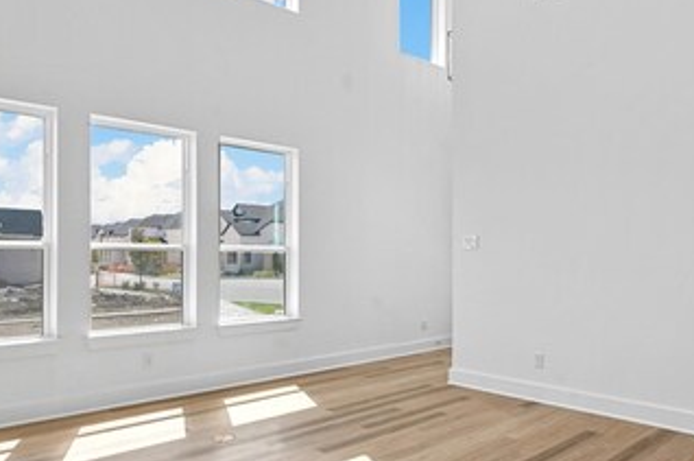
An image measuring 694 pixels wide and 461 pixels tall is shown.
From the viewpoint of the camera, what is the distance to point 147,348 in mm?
4906

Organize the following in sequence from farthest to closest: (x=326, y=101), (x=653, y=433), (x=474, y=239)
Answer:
(x=326, y=101), (x=474, y=239), (x=653, y=433)

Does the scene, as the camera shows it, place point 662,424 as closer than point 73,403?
Yes

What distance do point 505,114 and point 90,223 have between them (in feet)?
11.2

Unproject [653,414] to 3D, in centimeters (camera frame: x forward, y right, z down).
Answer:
(375, 212, 126)

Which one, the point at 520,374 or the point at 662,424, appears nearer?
the point at 662,424

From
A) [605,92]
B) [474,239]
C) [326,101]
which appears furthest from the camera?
[326,101]

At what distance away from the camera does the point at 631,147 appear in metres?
4.02

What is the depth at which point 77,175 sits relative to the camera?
4.64 meters

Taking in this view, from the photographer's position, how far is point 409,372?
5745 millimetres

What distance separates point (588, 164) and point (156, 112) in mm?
3467

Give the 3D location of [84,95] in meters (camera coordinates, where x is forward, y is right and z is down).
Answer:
(4.69, -1.92, -0.99)

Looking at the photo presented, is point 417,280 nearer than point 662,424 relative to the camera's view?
No

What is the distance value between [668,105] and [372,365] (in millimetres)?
3800

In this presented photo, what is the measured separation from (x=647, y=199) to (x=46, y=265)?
4.36 m

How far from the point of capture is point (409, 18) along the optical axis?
7377 millimetres

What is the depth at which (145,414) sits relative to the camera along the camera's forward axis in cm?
444

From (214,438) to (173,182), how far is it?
92.5 inches

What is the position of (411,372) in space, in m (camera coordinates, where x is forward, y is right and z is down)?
(5.74, 0.67, 1.42)

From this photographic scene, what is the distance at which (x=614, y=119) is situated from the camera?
4.13 m

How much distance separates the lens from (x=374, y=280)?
21.7 feet

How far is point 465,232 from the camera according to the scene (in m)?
5.14

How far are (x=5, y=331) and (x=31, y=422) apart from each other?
0.67 m
